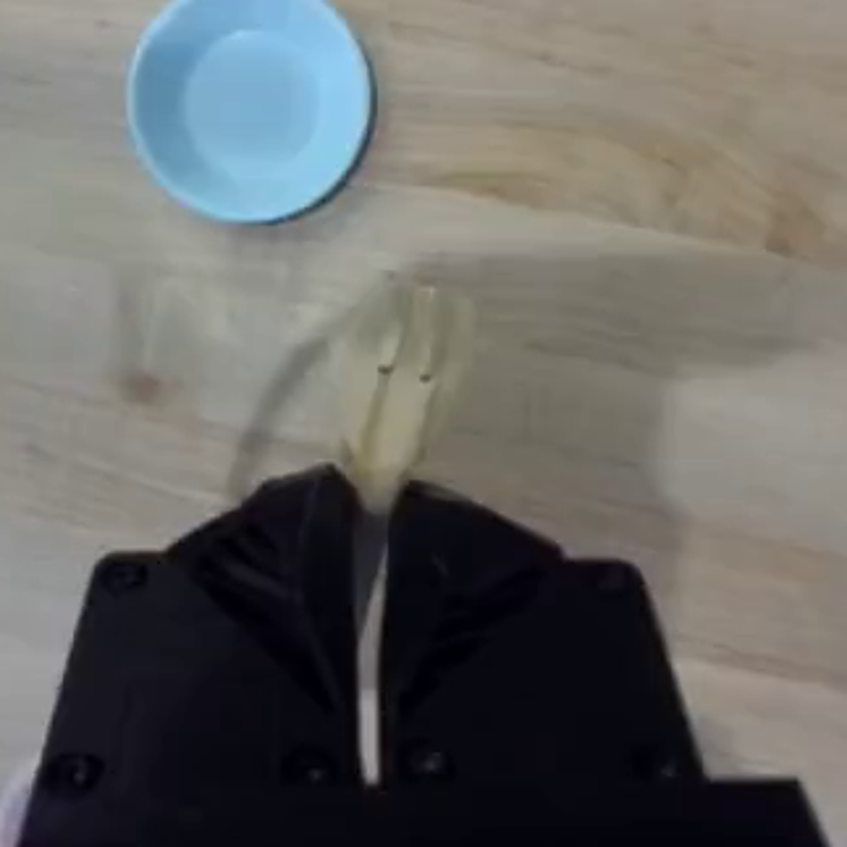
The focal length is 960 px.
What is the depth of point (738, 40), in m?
0.306
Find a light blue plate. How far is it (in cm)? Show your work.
Position in the image: (250, 98)
Opposite edges: (129, 99), (371, 99)
Apparent size = 371 - 129 = 242 px
True size ≈ 7.9 cm
Distance from the camera = focal length · true size / apparent size = 960 · 7.9 / 242 = 31.3 cm
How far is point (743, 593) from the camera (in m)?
0.321
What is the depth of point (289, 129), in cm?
31.4
